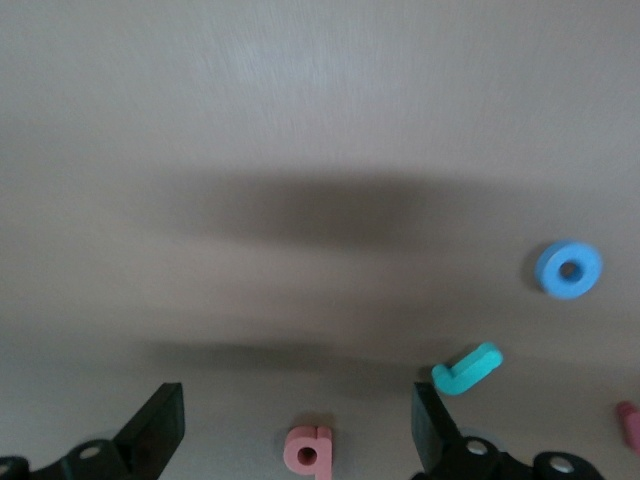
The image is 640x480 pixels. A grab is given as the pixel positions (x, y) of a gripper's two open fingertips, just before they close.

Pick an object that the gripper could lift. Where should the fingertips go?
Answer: [[450, 340], [482, 392]]

